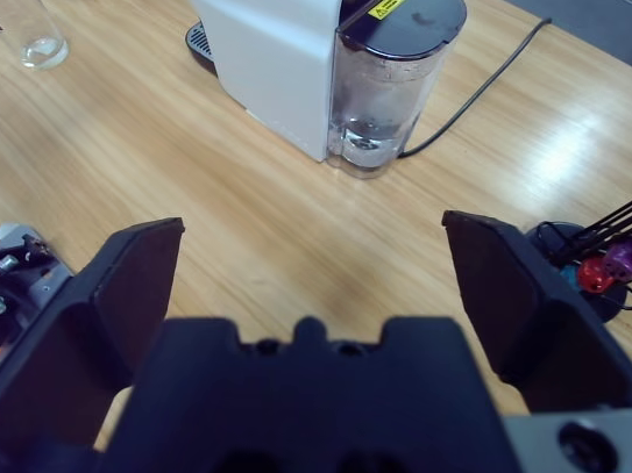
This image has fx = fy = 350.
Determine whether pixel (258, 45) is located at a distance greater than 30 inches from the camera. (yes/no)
No.

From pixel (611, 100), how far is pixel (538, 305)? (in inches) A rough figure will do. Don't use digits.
Twenty-two inches.

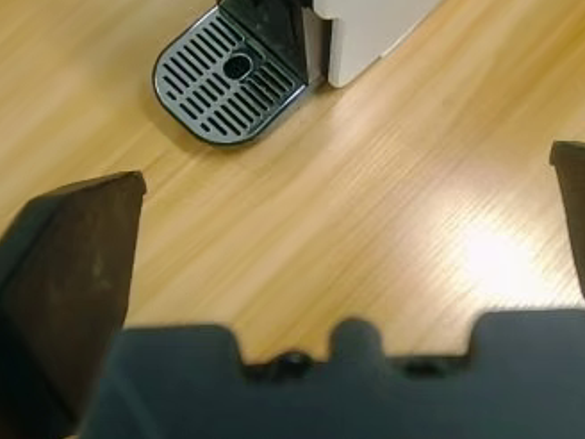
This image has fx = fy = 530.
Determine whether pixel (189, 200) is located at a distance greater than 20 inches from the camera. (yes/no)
No.

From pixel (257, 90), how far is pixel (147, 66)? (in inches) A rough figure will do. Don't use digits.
Three inches.

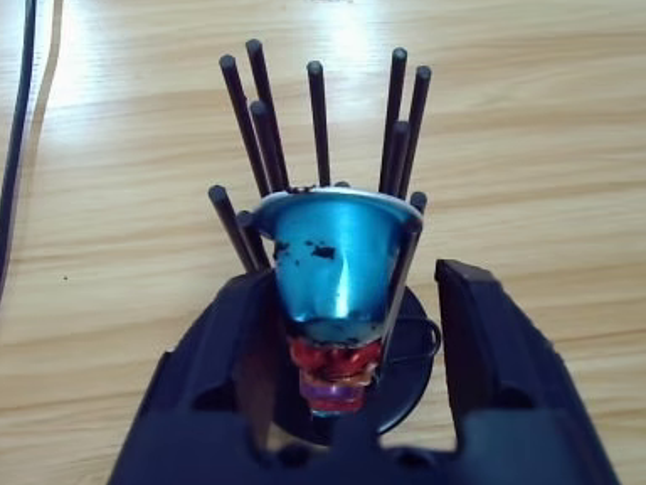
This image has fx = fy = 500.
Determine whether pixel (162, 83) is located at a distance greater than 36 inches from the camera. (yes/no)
No.

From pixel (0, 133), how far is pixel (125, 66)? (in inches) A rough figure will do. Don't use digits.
Four inches.

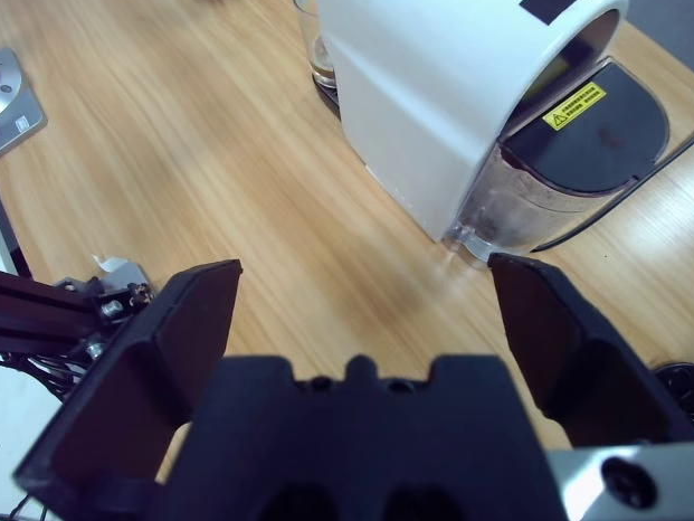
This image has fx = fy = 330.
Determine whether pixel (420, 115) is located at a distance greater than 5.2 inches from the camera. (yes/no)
Yes.

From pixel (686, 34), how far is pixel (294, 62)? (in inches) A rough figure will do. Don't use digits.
Seventy-four inches.

